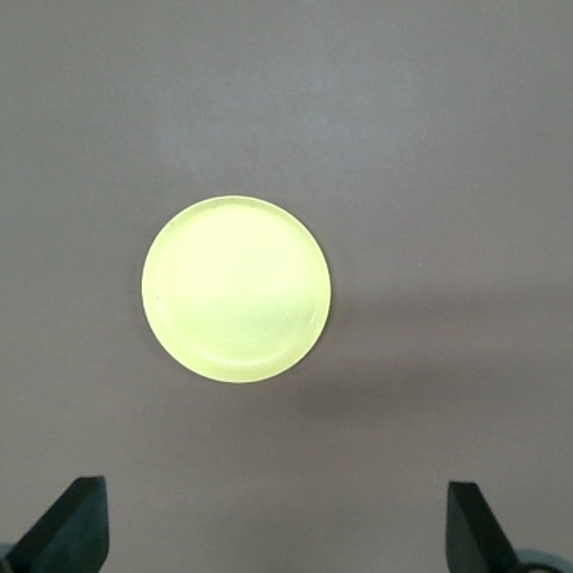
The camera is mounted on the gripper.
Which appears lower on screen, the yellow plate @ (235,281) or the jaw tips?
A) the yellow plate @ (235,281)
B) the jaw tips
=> B) the jaw tips
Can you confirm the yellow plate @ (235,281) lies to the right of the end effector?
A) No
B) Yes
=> A) No
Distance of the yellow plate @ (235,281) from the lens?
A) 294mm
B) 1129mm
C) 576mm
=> C) 576mm
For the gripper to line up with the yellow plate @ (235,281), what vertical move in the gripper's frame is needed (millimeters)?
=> up 13mm
